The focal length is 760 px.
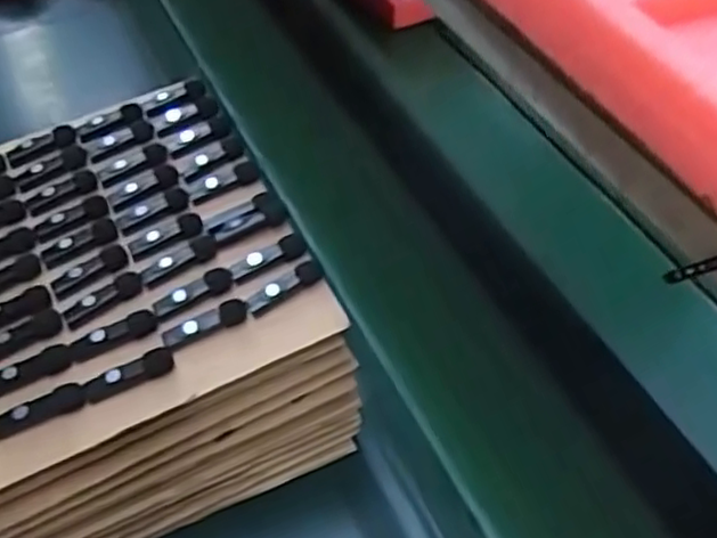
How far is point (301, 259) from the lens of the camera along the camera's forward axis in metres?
0.599

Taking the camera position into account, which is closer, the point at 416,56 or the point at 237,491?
the point at 237,491

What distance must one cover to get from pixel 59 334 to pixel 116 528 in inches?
6.87

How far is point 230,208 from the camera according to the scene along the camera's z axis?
646 mm

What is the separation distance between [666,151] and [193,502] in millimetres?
501

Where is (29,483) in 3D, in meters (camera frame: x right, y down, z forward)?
(-0.230, 0.150, 0.527)

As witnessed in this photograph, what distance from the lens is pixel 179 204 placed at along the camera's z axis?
65.4cm

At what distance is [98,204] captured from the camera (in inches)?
25.74

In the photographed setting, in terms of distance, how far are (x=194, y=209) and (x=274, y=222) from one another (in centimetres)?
7.7

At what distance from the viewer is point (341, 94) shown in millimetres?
1210

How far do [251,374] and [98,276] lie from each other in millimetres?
153

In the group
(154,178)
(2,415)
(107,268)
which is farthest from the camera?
(154,178)

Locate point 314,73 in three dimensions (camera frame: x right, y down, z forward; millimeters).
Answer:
(-71, -311, 1203)

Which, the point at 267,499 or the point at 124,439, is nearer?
the point at 124,439

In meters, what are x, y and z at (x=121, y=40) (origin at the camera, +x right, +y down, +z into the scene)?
(-0.363, -0.350, 1.157)

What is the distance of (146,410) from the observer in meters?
0.538

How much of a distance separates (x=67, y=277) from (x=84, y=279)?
15mm

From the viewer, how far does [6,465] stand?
0.519 metres

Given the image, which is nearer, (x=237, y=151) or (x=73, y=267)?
(x=73, y=267)

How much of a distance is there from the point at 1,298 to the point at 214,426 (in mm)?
200

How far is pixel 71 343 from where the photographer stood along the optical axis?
0.570 meters

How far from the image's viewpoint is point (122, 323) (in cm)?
57.3

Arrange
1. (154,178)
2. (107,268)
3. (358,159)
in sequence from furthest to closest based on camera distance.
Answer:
(358,159) > (154,178) > (107,268)
